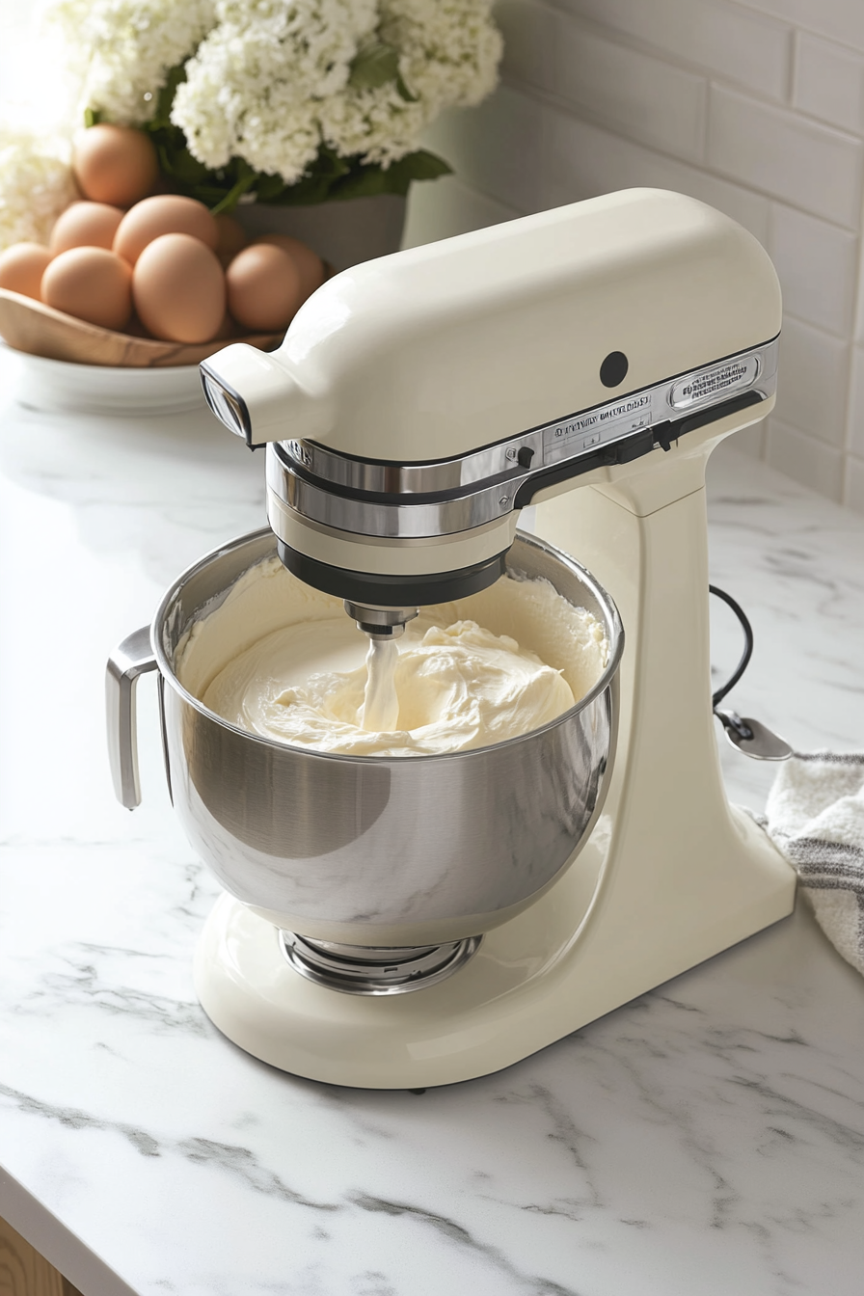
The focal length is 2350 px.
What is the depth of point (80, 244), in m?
1.534
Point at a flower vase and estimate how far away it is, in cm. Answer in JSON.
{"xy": [333, 226], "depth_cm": 161.7}
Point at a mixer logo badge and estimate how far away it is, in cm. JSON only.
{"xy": [714, 381], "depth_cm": 98.3}
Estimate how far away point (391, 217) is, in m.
1.618
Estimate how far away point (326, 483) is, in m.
0.924
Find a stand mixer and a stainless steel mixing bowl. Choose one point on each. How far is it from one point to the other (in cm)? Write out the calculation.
Stand mixer: pixel (434, 521), depth ~ 92.5 cm
Stainless steel mixing bowl: pixel (373, 806), depth ~ 96.2 cm
Offset in the image plane ~ 11.8 cm
Depth offset = 96.2 - 92.5 = 3.7 cm
Total distance = sqrt(offset in the image plane**2 + depth offset**2) = sqrt(11.8**2 + 3.7**2) = 12.4 cm
